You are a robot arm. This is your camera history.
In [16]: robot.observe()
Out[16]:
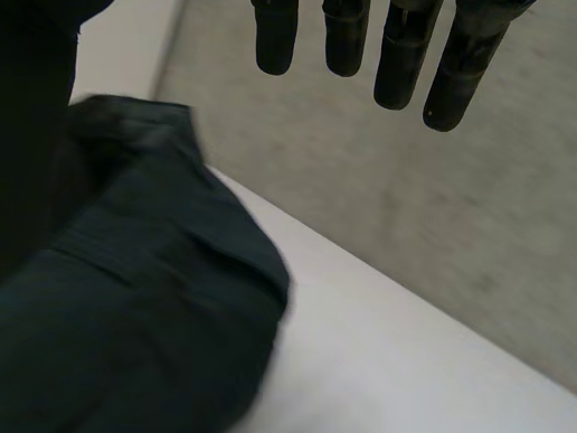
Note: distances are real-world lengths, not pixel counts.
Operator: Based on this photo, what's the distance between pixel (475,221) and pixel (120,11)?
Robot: ~75.1 centimetres
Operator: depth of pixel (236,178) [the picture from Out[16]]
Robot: ~89.4 centimetres
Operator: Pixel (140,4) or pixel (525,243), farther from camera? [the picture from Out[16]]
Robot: pixel (140,4)
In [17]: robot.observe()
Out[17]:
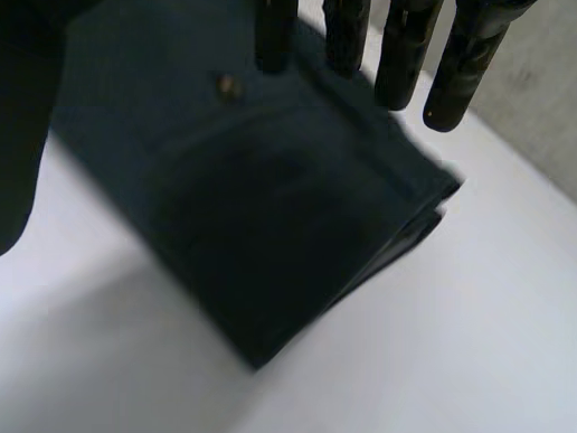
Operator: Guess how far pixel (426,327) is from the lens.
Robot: ~28.3 centimetres
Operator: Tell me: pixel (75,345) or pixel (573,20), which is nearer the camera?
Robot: pixel (75,345)
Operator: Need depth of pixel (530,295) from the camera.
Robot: ~37.9 centimetres
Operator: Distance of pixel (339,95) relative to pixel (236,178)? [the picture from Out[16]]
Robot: ~26.4 centimetres
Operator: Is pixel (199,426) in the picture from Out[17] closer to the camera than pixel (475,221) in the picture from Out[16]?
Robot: yes
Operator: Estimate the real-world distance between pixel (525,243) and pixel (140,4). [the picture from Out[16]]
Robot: ~82.0 centimetres
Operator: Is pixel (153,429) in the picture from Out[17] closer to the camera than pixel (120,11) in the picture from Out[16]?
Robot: yes
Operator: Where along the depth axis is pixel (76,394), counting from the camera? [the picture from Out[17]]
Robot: ~16.6 centimetres
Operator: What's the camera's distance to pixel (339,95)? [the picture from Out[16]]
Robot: ~77.0 centimetres
